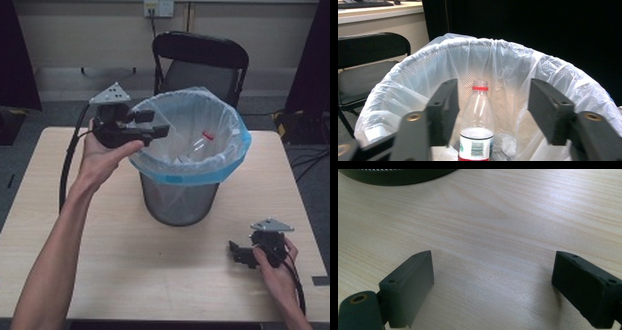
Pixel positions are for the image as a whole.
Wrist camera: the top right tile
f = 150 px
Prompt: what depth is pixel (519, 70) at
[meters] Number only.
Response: 0.25

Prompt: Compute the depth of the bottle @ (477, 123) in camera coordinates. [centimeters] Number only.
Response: 26

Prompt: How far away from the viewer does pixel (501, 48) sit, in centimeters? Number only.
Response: 26

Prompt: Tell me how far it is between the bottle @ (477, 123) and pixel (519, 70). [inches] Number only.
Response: 5

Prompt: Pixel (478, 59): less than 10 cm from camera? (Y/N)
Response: N

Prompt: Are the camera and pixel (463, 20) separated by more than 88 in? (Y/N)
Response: N

